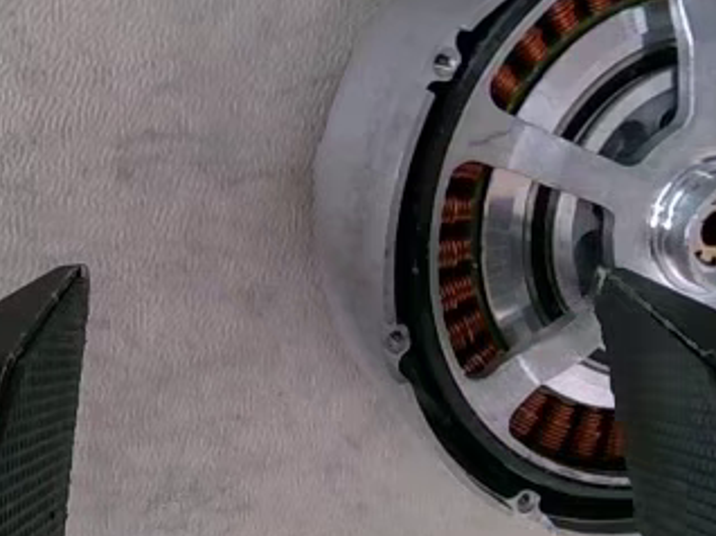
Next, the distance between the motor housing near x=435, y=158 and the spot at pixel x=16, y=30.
approx. 5.6 cm
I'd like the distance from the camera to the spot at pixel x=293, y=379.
approx. 14.1 cm
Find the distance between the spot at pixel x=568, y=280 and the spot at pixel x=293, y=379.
approx. 4.4 cm
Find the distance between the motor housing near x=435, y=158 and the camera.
approx. 11.4 cm
